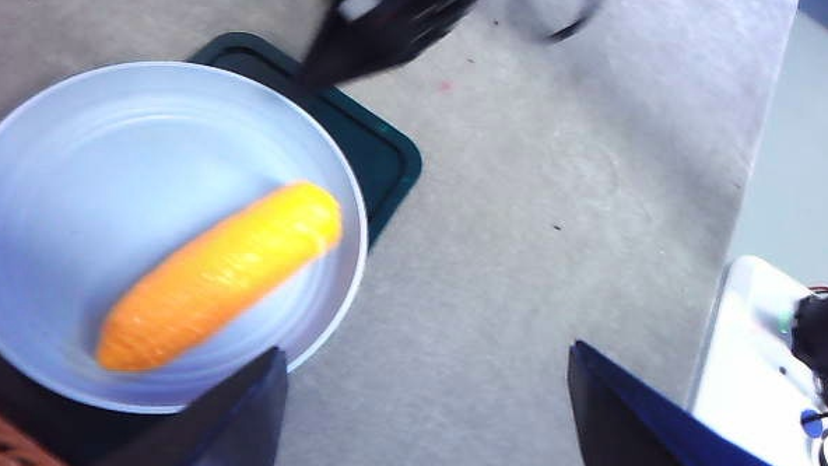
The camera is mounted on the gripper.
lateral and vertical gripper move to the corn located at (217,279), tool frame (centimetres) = left 10.9, down 7.6
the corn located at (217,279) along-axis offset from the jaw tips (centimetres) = 18.6
